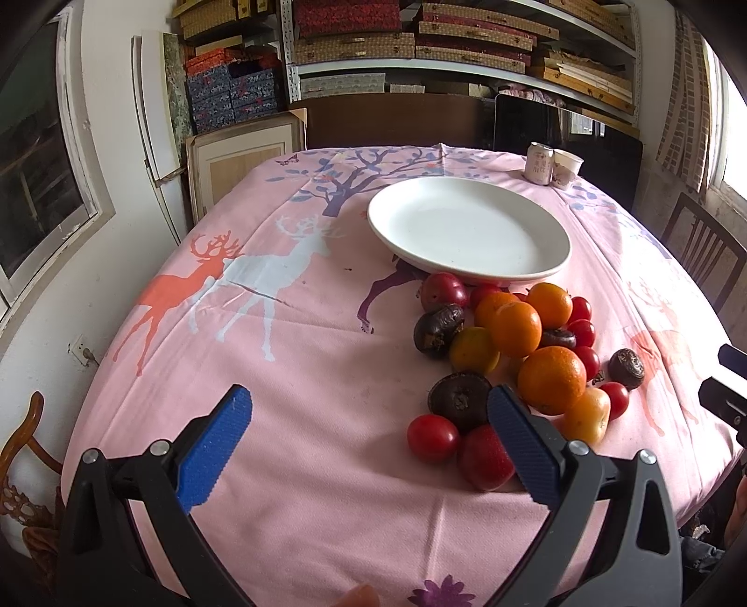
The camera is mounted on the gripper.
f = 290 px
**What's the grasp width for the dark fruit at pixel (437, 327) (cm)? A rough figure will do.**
3

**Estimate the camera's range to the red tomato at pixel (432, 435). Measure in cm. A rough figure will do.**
15

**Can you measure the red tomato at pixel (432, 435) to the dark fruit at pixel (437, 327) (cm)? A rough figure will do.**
7

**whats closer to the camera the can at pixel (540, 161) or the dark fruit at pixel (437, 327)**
dark fruit

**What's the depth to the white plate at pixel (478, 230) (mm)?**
345

